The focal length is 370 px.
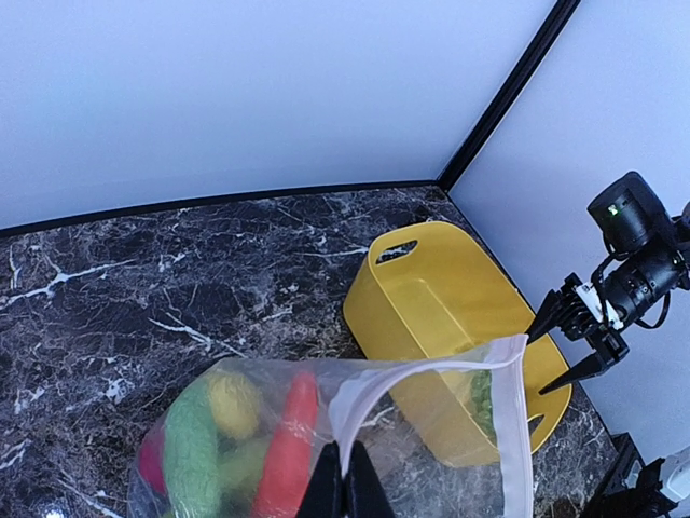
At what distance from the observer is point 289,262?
0.52 metres

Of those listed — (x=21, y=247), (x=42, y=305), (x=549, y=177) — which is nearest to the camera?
(x=42, y=305)

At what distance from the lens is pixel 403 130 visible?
0.66 meters

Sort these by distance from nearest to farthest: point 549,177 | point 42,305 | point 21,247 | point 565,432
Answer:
point 42,305, point 21,247, point 565,432, point 549,177

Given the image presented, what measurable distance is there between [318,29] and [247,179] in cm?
26.1

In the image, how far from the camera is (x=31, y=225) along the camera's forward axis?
40.2cm

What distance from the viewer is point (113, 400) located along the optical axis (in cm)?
31.9

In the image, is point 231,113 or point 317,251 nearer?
point 231,113

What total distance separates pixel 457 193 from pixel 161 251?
68.9 cm

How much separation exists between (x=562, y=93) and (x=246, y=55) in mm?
604

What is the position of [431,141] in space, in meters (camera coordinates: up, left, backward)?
(0.248, -0.201, -0.731)

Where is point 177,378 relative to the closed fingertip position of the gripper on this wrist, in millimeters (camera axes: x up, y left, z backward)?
(-73, 174, -271)

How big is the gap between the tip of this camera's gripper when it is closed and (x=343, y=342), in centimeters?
38.3

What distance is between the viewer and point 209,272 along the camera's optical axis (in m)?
0.46

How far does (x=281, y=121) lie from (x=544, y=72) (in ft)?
1.82

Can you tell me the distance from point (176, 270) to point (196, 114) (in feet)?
0.67

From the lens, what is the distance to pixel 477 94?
2.179ft

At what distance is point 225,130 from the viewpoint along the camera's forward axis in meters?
0.48

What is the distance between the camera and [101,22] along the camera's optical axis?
0.910 feet

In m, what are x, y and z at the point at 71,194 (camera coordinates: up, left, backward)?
(0.091, 0.366, -0.418)

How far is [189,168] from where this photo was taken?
1.645 ft

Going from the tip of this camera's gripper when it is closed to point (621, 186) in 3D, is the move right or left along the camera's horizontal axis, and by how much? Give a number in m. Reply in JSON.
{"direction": "right", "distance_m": 0.278}

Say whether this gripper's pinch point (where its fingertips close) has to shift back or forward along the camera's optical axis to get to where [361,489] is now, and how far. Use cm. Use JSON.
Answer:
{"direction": "back", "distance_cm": 2.5}

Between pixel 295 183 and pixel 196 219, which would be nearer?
pixel 196 219

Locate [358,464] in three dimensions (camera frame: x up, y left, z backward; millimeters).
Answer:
(-47, -5, -77)

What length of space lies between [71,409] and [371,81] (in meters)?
0.59

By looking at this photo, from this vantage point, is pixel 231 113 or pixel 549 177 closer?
pixel 231 113
